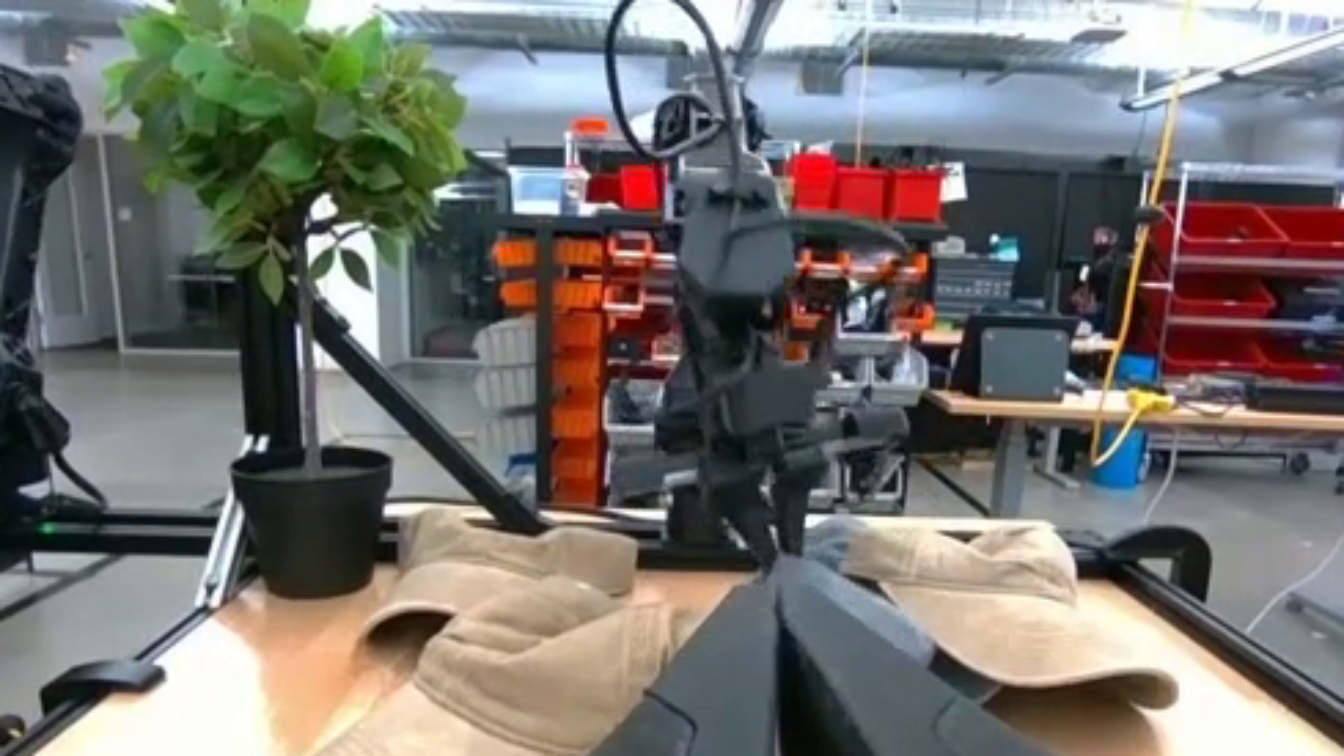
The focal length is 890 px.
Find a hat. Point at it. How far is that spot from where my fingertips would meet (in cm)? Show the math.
Where the fingertips would meet: pixel (764, 617), depth ≈ 10.9 cm
Hat: pixel (988, 589), depth ≈ 52.2 cm
Ahead = object depth - fingertip depth = 52.2 - 10.9 = 41.3 cm
Right of the fingertips ≈ 17.3 cm
Down from the fingertips ≈ 5.4 cm
Straight-line distance = sqrt(ahead^2 + right^2 + down^2) = sqrt(41.3^2 + 17.3^2 + 5.4^2) = 45.1 cm
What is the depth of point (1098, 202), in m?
4.529
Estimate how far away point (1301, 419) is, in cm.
229.0
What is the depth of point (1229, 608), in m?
2.752
